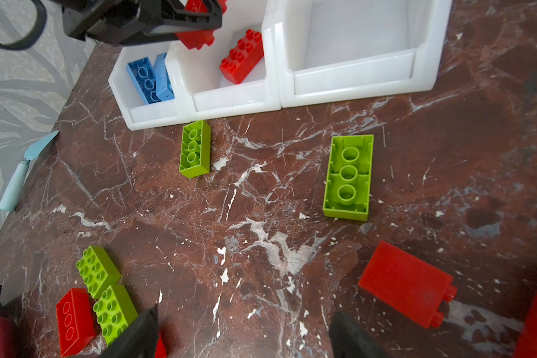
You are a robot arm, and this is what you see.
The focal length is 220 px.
1. Interpolating halfway from the red lego at (406, 282) toward the blue lego at (163, 84), is the new point to the left or right of where you started?
Left.
2. If image x increased to the left instead, would the x of the red lego at (406, 282) minus the x of the blue lego at (163, 84) be negative or positive?
Negative.
3. If this photo were flipped upside down, would the blue lego at (163, 84) appear below the red lego at (406, 282)?
Yes.
